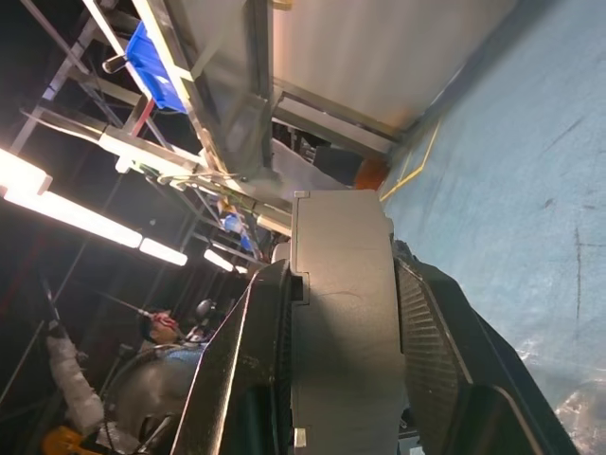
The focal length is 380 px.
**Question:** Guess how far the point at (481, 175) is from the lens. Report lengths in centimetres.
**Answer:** 44.9 cm

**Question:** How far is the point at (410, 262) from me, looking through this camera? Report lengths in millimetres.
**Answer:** 91 mm

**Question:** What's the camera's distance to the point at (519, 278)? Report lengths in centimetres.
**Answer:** 29.4 cm

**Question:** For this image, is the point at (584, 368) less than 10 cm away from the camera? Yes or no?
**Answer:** No

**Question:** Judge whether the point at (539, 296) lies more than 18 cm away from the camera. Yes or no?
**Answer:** Yes

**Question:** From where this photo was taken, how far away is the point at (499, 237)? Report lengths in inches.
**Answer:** 13.7 in

